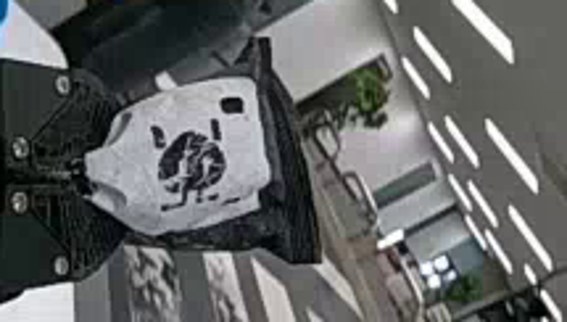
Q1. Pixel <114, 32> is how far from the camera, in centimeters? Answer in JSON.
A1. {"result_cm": 178}

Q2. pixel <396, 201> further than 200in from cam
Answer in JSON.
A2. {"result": true}

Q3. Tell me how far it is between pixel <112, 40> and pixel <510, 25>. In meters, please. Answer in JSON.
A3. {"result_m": 3.86}

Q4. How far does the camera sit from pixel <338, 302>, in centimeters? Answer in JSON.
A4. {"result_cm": 575}

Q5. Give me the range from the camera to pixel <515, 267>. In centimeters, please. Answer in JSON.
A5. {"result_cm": 688}

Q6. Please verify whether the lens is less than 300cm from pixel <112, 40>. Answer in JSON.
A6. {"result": true}

